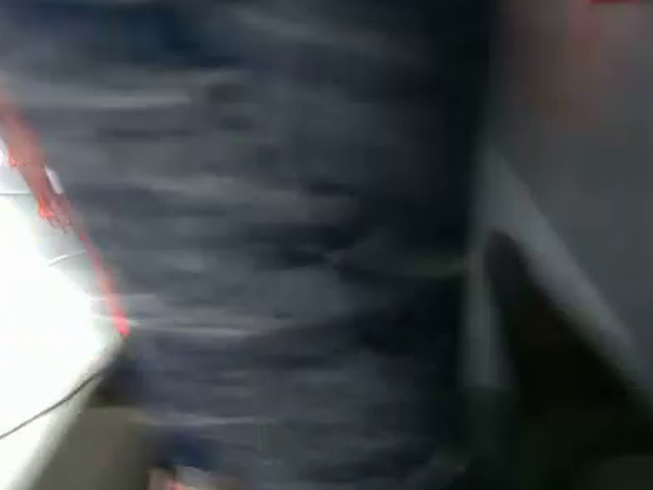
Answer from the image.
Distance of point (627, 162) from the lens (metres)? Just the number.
0.266
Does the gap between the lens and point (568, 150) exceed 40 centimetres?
no
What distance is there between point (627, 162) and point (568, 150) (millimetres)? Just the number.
26
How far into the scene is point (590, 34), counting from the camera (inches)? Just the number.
13.6
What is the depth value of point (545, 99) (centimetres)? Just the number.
30.8
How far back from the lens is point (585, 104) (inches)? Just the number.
11.9
